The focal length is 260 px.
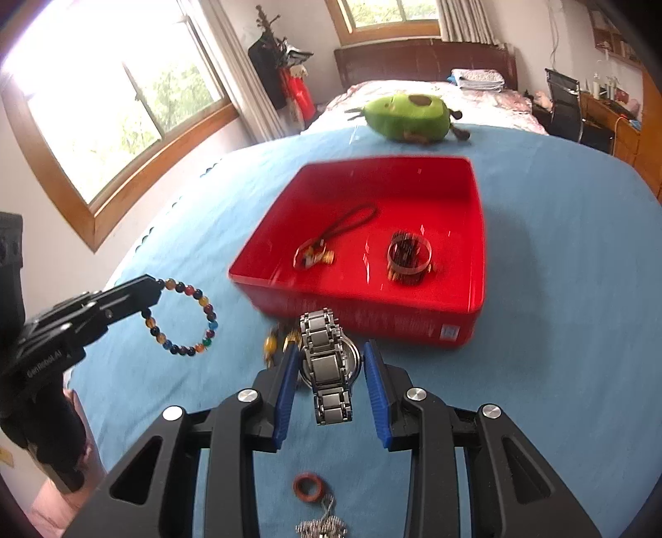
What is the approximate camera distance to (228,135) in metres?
1.595

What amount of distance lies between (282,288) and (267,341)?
7.2 centimetres

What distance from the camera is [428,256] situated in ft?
0.902

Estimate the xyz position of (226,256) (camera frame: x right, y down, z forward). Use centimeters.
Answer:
(-17.3, -4.3, 39.7)

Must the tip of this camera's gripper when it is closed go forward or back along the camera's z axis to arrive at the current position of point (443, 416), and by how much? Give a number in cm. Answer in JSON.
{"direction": "back", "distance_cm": 6.5}

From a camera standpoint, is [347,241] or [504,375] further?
[347,241]

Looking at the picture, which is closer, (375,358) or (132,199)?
(375,358)

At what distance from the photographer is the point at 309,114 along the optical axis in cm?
197.1

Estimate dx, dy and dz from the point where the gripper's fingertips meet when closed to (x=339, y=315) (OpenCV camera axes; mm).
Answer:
(7, -6, 104)

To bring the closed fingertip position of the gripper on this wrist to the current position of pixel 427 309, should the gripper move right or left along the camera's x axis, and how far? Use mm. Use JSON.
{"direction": "right", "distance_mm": 70}

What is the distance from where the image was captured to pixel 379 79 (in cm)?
191.0

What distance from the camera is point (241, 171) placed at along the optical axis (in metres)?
0.627

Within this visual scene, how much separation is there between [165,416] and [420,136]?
544mm

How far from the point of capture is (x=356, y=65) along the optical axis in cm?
186.0

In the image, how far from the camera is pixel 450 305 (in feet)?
0.778

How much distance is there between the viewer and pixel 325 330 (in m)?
0.118

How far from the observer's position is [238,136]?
5.508 ft

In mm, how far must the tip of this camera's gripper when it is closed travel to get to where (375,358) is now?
31

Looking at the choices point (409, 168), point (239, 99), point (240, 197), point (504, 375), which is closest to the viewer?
point (504, 375)

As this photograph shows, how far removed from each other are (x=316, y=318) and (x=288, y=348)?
21mm

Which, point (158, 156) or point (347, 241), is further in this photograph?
point (158, 156)

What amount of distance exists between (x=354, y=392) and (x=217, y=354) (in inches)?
6.89

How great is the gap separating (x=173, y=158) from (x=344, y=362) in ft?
5.698

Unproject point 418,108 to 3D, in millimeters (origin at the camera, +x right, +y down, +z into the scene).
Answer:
(172, -342, 393)

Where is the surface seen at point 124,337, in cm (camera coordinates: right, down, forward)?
(-40.4, 10.8, 36.7)

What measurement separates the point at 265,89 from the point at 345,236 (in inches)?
84.32

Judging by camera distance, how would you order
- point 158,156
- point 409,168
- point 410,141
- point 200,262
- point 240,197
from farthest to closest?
1. point 158,156
2. point 240,197
3. point 410,141
4. point 200,262
5. point 409,168
